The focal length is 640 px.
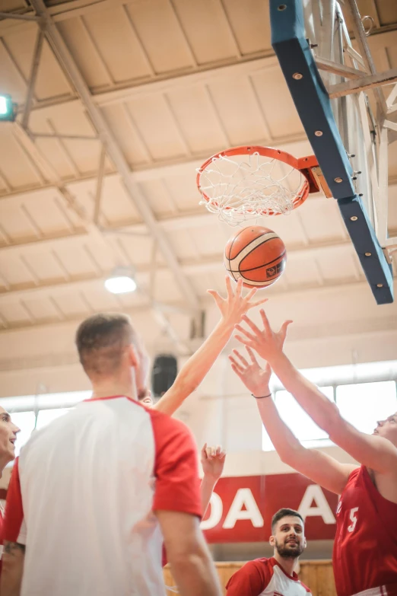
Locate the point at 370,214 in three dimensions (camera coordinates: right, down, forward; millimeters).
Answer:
(1332, -650, 4949)

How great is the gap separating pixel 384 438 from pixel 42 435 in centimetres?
198

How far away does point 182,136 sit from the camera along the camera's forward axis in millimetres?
10516

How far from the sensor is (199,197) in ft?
37.9

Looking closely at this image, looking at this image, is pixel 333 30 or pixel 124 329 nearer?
pixel 124 329

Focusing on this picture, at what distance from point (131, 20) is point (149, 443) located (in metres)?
8.25

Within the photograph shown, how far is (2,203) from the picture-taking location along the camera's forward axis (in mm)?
12062

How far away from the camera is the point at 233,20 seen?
29.4ft

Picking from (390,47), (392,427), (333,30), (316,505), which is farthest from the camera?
(316,505)

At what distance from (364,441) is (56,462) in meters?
1.76

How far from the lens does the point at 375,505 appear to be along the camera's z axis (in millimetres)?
3479

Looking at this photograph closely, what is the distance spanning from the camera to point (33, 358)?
14547mm

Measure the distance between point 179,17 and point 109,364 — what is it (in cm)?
780

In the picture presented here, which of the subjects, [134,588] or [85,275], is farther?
[85,275]

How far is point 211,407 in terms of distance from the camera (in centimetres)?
1266

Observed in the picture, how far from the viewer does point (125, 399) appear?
7.68ft

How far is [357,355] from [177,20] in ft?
22.1

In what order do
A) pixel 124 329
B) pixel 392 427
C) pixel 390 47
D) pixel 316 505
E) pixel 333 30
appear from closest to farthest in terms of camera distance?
1. pixel 124 329
2. pixel 392 427
3. pixel 333 30
4. pixel 390 47
5. pixel 316 505

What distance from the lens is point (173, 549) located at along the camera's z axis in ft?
6.59

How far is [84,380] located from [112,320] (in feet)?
38.5

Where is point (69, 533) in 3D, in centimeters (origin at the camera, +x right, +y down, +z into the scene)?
(-43, 78, 212)

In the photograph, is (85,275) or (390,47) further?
(85,275)

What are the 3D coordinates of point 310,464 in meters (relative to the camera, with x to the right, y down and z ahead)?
(0.69, 1.03, 3.93)
